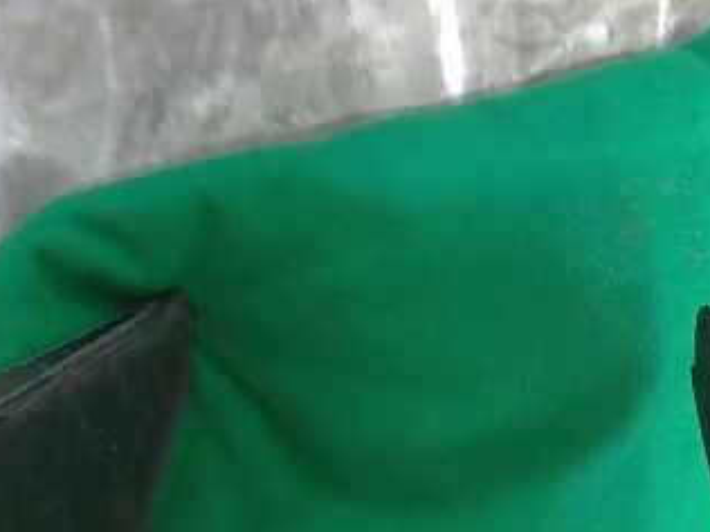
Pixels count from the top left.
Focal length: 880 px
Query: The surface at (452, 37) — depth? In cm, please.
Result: 18
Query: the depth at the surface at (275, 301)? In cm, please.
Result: 16
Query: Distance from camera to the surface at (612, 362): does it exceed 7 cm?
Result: yes
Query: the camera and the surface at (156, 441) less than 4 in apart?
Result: no
